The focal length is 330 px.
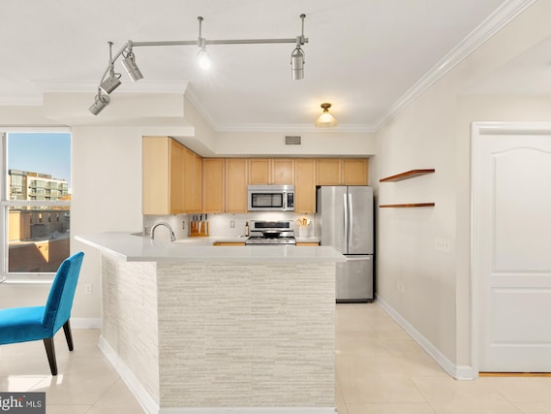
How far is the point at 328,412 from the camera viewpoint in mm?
2066

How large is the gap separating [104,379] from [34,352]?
41.3 inches

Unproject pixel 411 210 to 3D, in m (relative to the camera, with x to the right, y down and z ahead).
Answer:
(1.46, 0.04, 3.54)

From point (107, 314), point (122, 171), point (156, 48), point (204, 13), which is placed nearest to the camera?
point (204, 13)

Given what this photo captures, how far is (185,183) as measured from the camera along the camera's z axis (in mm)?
4430

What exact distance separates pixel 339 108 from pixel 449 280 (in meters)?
2.33

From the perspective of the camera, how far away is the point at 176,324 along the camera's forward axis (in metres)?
2.13

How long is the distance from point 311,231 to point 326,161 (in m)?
1.18

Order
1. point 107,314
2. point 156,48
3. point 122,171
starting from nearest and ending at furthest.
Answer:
1. point 156,48
2. point 107,314
3. point 122,171

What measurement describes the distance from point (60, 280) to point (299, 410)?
2053 mm

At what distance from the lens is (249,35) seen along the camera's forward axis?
237 centimetres

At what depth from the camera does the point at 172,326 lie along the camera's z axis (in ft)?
6.98

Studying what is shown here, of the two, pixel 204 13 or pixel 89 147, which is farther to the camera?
pixel 89 147

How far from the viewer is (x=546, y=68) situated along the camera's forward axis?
83.5 inches

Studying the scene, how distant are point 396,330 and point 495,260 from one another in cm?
148

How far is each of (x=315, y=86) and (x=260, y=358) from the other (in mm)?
2522

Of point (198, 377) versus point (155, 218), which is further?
point (155, 218)

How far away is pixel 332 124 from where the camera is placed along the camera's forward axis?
367 centimetres

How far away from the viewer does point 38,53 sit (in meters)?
2.76

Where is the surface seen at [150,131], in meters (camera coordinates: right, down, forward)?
(-1.39, -0.84, 3.80)

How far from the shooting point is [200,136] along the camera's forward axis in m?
4.09

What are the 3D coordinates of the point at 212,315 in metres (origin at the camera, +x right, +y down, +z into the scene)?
(-0.39, 0.68, 2.12)
